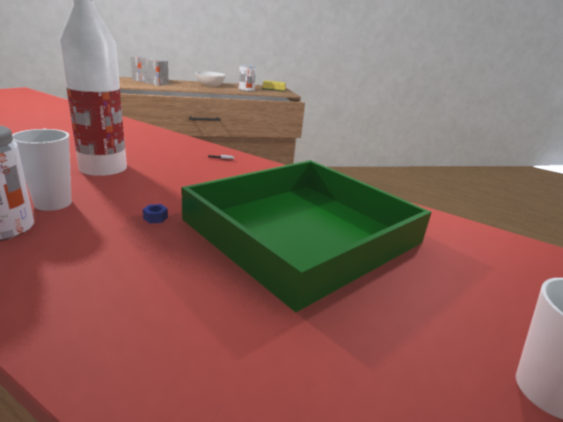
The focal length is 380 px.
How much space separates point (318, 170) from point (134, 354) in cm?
47.8

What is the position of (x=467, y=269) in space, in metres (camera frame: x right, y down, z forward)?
(0.269, 0.084, 0.547)

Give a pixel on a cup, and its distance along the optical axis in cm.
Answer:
(46, 166), 54.7 cm

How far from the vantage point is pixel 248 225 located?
595mm

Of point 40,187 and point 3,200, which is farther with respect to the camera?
point 40,187

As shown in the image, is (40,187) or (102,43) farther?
(102,43)

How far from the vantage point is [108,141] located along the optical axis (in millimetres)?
701

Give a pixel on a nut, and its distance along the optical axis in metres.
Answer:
[155,214], 0.572 metres

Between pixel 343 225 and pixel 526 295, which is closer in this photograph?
pixel 526 295

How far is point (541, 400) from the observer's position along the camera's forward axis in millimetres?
342

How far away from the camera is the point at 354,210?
68.2 cm

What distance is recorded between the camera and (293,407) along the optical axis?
1.058ft

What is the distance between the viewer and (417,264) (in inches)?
21.51

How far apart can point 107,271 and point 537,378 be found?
0.466 meters

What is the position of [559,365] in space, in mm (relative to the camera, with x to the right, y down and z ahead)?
(234, 130, 319)

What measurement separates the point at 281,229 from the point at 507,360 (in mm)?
334

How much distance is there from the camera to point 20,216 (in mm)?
502

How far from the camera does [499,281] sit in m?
0.526

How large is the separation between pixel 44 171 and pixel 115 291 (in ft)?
0.803

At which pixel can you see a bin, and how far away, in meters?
[303,227], 0.607 meters
